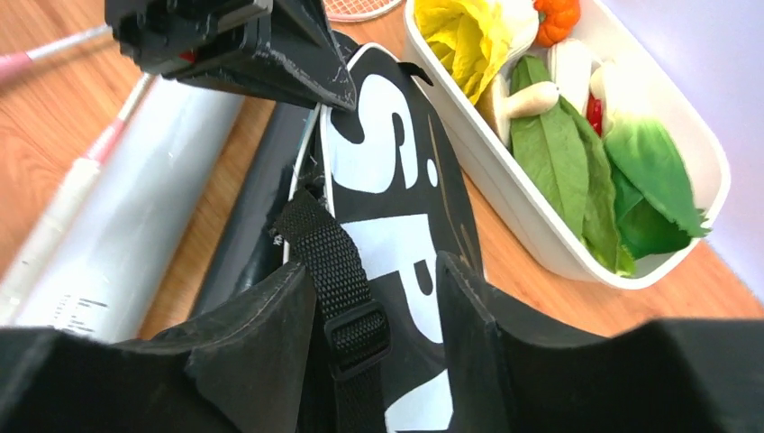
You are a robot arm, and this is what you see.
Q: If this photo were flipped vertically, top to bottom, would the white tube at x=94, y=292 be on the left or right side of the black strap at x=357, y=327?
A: left
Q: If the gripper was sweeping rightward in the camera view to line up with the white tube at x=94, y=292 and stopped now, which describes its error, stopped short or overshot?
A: overshot
